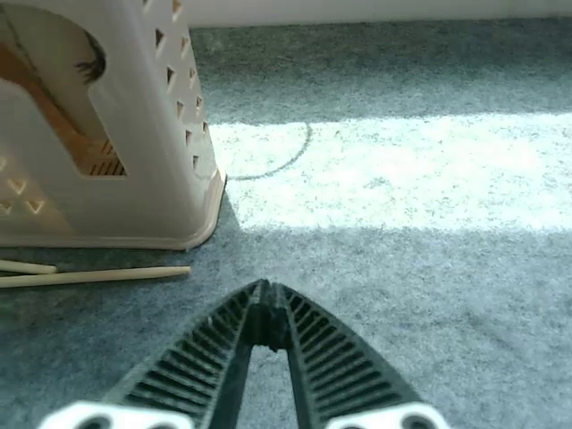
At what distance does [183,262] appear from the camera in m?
0.221

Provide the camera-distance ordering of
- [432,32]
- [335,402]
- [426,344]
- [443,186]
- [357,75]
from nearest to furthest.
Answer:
[335,402] → [426,344] → [443,186] → [357,75] → [432,32]

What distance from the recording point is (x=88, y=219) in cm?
21.1

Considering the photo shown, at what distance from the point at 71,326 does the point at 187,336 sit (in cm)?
13.7

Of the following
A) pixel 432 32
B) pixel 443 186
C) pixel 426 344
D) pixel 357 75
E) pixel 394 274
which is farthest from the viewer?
pixel 432 32

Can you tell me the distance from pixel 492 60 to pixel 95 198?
1.080ft

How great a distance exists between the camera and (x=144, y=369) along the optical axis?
82 millimetres

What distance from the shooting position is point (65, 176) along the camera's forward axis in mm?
186

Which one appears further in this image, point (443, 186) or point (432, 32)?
point (432, 32)

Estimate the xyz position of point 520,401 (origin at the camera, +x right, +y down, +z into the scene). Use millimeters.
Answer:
(96, 80, 173)

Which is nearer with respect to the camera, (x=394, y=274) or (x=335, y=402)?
(x=335, y=402)

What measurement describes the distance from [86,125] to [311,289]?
129 mm

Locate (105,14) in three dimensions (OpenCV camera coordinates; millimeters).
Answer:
(-60, -63, 128)

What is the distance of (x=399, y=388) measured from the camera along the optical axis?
0.255ft

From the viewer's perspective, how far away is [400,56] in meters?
0.351

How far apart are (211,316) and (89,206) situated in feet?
0.438

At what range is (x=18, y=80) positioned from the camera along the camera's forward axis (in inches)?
5.89

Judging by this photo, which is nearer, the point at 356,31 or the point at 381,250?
the point at 381,250

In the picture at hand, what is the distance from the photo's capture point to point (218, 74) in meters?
0.340

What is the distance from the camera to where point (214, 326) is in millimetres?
99

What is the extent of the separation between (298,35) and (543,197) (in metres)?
0.255

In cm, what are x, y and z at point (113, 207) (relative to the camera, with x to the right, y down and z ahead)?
(-9.2, -0.4, 20.3)

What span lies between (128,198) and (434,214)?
170 mm
